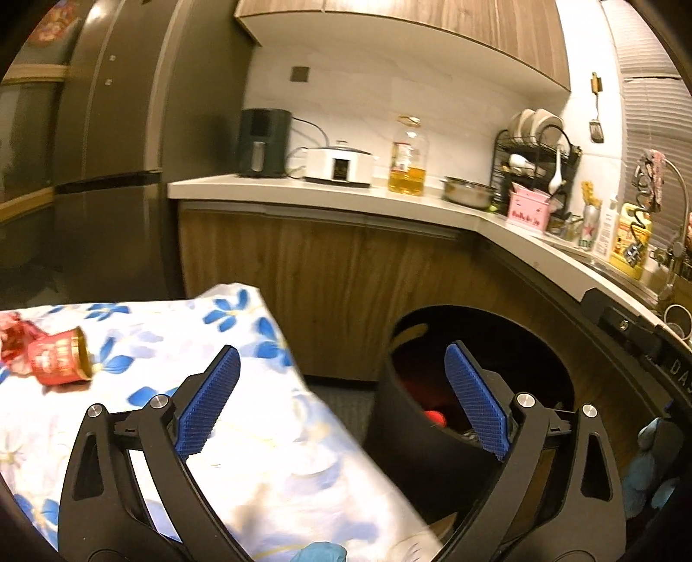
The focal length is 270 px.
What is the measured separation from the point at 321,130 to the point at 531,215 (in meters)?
0.970

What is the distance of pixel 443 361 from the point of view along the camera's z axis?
0.344 m

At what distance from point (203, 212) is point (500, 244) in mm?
854

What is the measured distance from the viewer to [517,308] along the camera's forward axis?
1.651 feet

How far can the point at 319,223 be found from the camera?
2.439 feet

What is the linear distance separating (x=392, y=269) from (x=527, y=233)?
42.3 cm

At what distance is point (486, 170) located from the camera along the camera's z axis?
1161 millimetres

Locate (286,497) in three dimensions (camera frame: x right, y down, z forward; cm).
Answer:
(-4.4, 17.0, 14.5)

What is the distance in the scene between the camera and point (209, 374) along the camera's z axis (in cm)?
8.3

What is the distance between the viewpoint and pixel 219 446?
0.581 ft

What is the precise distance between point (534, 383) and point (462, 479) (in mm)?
180

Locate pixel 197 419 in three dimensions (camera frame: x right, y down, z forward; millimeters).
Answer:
(-48, 47, 67)

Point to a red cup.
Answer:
(59, 362)

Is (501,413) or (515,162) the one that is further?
(515,162)

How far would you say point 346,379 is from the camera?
1.036 metres

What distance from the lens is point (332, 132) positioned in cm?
111.8

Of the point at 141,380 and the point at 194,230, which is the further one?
the point at 194,230

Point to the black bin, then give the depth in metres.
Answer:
(415,450), 0.172 metres

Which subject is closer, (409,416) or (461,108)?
(409,416)
